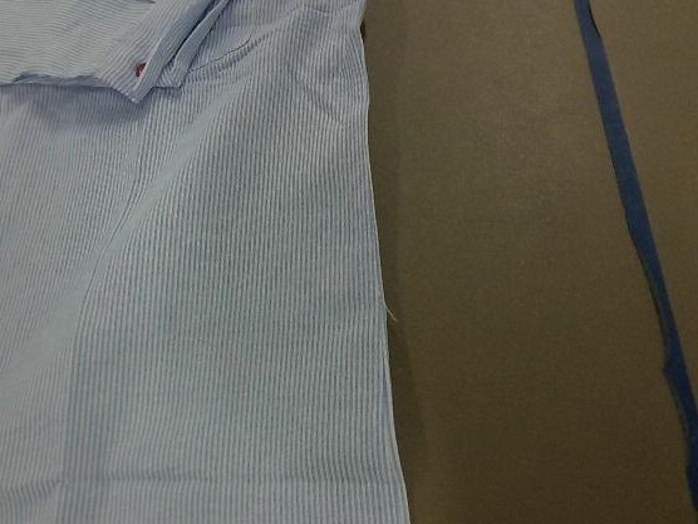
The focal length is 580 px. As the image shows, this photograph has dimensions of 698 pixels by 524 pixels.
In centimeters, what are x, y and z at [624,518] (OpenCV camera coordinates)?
(10.8, 10.0, 22.8)

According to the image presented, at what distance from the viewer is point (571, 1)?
33.3 centimetres

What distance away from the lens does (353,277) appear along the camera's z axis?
284 millimetres

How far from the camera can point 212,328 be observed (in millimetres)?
287

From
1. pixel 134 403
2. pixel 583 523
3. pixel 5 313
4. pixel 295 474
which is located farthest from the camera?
pixel 5 313

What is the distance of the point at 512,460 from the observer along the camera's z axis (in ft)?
0.797

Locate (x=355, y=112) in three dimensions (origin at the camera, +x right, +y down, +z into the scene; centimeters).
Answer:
(0.4, -8.2, 31.9)

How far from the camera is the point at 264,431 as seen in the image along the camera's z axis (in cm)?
26.3

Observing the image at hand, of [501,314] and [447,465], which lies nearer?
[447,465]

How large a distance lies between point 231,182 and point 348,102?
0.080 meters

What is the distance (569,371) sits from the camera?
253 mm

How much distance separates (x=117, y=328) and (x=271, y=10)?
8.72 inches

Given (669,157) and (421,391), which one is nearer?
(421,391)

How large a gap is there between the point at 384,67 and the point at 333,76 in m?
0.030

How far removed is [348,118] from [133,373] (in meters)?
0.174

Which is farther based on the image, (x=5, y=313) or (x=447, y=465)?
(x=5, y=313)

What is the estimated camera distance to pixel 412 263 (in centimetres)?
28.6

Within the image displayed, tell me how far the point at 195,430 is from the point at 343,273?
0.333ft

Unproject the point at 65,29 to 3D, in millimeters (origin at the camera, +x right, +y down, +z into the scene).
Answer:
(-186, -152, 377)

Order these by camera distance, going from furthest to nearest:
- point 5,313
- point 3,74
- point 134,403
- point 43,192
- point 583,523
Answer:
point 3,74
point 43,192
point 5,313
point 134,403
point 583,523

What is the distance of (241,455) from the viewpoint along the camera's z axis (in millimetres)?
261

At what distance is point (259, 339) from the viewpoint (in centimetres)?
28.1
